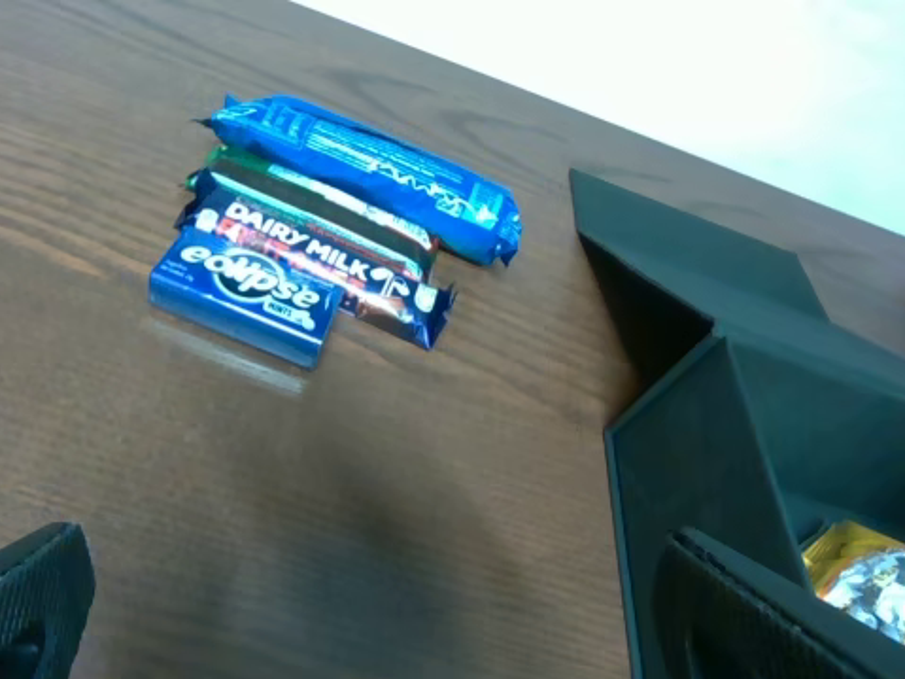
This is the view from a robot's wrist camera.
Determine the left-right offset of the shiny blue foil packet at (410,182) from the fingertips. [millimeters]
23 mm right
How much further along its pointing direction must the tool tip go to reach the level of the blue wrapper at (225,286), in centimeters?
17.5 cm
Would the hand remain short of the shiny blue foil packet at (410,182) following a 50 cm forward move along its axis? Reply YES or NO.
NO
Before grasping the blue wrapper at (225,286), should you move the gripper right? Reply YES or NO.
NO
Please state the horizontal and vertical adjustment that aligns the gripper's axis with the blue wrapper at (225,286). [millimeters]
60 mm left / 23 mm down
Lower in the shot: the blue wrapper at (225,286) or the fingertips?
the fingertips
